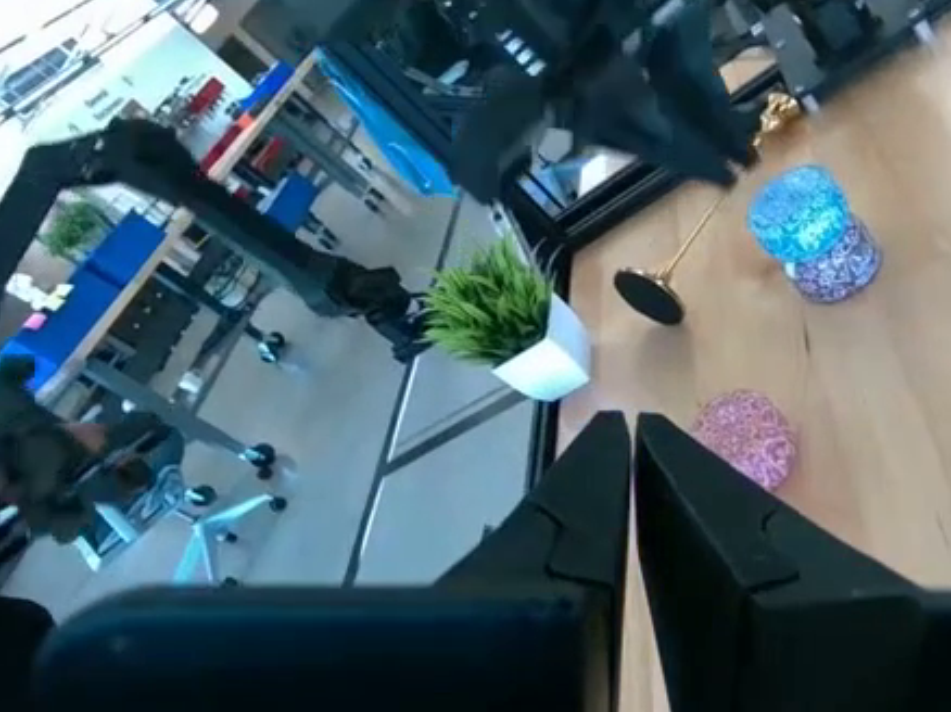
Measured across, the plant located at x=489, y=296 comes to 11.3 centimetres.
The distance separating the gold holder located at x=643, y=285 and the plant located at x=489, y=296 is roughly 12.5 centimetres.
